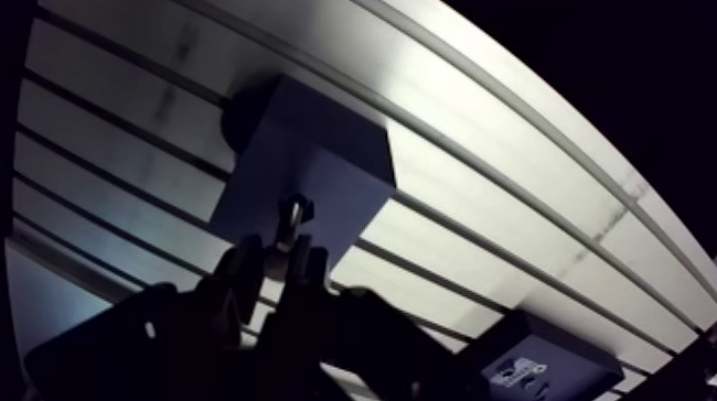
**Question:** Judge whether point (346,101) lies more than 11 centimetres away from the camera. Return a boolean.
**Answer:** True

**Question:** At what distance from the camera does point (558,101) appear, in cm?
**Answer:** 25.4 centimetres.

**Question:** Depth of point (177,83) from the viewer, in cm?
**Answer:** 25.0 centimetres.

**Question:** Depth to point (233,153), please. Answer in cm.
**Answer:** 27.6 centimetres.

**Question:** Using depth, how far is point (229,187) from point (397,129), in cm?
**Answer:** 11.5 centimetres.

